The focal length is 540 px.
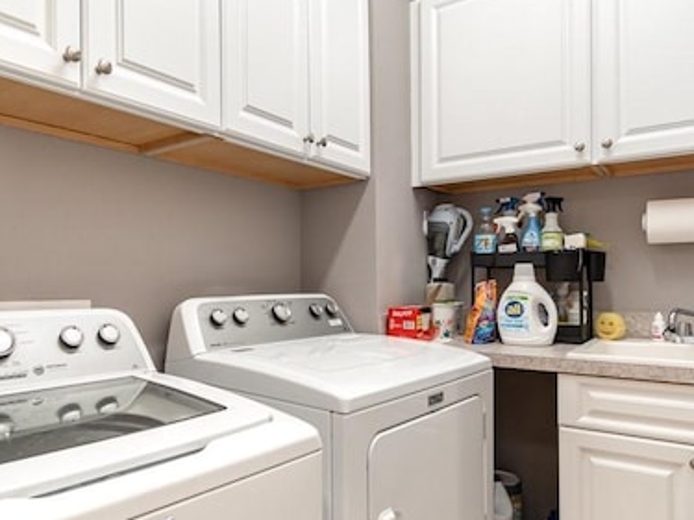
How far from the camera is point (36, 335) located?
3.73ft

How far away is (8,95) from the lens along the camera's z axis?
114cm

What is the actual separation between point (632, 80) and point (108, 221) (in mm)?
1799

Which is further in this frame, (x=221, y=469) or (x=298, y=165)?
(x=298, y=165)

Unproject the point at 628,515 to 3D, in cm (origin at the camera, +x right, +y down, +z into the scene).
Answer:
(82, 76, 170)

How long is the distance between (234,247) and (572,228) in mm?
1423

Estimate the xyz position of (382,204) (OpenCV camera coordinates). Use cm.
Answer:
(12, -21, 214)

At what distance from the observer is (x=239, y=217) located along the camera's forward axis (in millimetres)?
1975

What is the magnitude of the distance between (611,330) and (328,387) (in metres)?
1.48

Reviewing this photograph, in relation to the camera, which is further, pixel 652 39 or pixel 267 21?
pixel 652 39

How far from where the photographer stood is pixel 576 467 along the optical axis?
5.79 feet

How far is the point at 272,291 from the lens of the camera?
211 cm

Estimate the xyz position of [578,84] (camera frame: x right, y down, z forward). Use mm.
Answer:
(809, -625, 2072)

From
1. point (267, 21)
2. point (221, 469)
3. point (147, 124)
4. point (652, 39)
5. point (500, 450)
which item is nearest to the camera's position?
point (221, 469)

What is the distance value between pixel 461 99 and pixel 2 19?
173 centimetres

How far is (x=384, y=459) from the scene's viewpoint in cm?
124

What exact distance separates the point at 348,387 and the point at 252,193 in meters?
1.06

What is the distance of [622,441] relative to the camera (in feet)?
5.60

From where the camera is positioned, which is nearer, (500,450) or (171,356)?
(171,356)

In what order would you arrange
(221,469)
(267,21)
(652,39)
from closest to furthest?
(221,469) < (267,21) < (652,39)

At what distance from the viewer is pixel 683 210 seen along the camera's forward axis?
6.80 feet

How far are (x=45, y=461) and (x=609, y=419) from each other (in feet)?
5.25

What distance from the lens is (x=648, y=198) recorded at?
2.26 meters
